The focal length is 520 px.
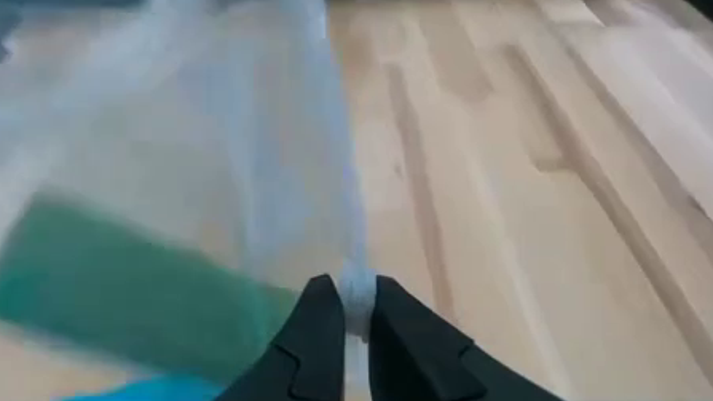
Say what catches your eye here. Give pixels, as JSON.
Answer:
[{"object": "clear crumpled plastic wrapper", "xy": [179, 146]}, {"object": "dark green soft fabric bandage", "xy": [122, 291]}]

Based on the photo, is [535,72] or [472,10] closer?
[535,72]

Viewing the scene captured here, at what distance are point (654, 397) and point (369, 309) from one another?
21.6cm

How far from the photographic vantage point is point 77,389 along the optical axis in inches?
9.54

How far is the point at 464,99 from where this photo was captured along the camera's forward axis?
1.440ft

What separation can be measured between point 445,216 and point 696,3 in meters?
0.41

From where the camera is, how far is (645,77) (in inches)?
18.10

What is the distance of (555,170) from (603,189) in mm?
32

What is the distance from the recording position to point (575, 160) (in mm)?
379

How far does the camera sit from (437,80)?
1.514 feet

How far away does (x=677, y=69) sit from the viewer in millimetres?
470

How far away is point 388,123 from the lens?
41.3 centimetres

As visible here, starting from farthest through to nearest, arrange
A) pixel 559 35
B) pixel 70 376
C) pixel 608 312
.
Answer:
pixel 559 35, pixel 608 312, pixel 70 376

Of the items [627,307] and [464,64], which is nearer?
[627,307]

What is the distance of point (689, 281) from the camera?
0.979 ft

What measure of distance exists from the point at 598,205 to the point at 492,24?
0.27 metres

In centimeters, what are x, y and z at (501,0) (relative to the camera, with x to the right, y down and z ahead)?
(15.4, -21.4, 58.3)

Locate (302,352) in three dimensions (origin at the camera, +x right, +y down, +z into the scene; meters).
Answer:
(-0.008, 0.021, 0.071)
